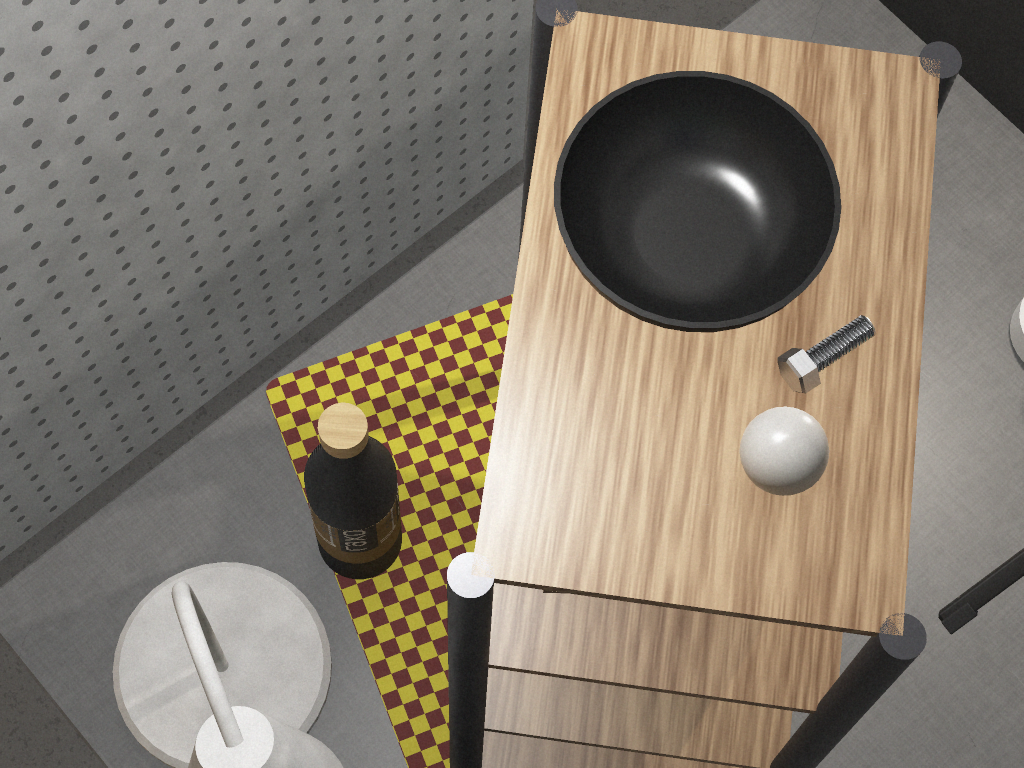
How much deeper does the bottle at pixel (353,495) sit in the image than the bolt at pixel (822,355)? 34 centimetres
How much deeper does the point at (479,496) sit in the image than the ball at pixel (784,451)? 55 centimetres
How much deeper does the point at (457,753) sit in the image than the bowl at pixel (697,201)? 27 centimetres
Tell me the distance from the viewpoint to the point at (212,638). 125 centimetres
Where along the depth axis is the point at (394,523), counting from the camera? 132 centimetres
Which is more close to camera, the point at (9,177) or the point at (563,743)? the point at (563,743)
